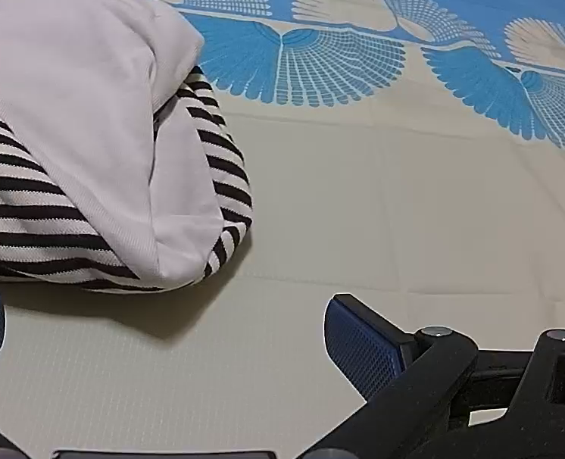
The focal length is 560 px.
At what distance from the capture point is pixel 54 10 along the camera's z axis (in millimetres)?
369

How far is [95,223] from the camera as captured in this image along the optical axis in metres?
0.281

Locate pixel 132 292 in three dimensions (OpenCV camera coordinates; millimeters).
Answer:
(-82, 36, 307)

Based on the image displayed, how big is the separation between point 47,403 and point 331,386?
0.514 feet

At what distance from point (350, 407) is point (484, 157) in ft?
0.927

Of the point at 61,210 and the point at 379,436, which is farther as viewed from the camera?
the point at 61,210

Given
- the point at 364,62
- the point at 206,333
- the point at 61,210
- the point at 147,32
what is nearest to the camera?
the point at 61,210

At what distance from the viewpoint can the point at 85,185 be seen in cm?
29.7

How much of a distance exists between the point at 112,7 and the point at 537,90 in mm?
479

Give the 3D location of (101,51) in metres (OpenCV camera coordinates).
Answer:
(-0.122, -0.122, 0.362)

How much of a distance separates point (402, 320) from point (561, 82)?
0.448 meters

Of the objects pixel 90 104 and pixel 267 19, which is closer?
pixel 90 104

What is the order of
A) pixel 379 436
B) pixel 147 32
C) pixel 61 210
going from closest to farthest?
pixel 379 436 < pixel 61 210 < pixel 147 32

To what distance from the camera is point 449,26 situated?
2.167 feet

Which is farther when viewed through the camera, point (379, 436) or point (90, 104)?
point (90, 104)

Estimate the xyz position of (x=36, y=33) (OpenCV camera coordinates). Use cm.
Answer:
(-17.1, -13.8, 35.6)

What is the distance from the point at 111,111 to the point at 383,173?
22.2cm

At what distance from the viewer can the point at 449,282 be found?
0.387 metres

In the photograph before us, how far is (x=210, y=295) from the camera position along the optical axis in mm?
344

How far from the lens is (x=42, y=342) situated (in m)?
0.296

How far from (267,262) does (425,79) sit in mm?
304

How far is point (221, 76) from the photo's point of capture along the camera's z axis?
50.4cm

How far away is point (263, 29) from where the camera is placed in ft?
1.881
